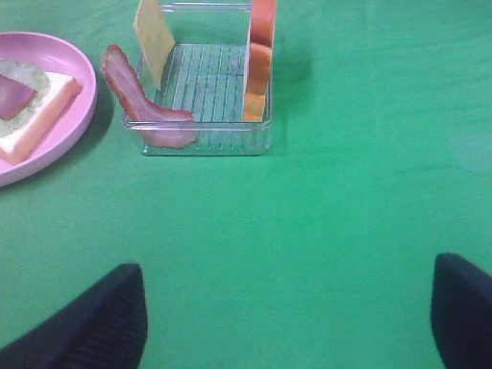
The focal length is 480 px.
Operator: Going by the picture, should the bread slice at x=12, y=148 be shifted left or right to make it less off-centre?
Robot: Right.
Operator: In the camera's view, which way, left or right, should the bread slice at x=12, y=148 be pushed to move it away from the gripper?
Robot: Left.
